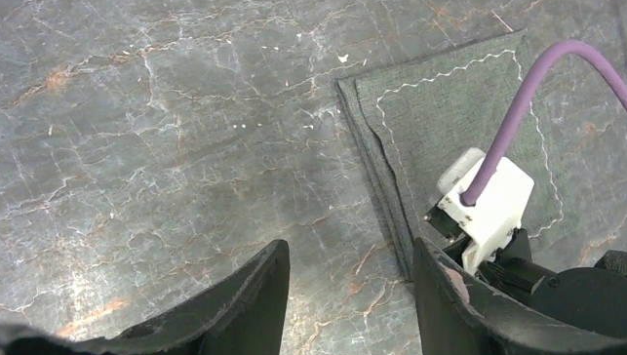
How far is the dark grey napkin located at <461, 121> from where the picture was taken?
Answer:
44.3 centimeters
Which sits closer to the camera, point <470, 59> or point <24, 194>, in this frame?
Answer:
point <24, 194>
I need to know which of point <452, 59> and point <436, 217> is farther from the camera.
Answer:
point <452, 59>
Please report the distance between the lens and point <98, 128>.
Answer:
32.8 centimeters
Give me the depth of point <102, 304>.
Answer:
31.6 centimeters
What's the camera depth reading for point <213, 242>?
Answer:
34.6 centimeters
